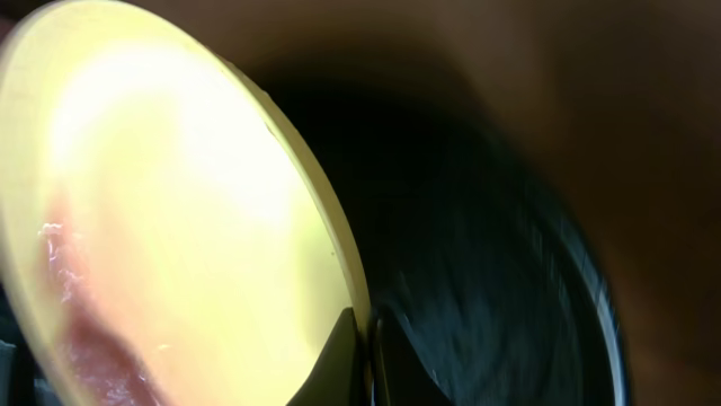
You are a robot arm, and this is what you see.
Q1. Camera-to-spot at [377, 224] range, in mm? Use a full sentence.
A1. In camera coordinates, the spot at [377, 224] has a depth of 229 mm.

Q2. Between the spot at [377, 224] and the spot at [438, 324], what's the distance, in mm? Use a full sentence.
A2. The vector from the spot at [377, 224] to the spot at [438, 324] has a length of 70 mm.

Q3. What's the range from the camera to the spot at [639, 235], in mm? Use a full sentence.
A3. Relative to the camera, the spot at [639, 235] sits at a depth of 216 mm.

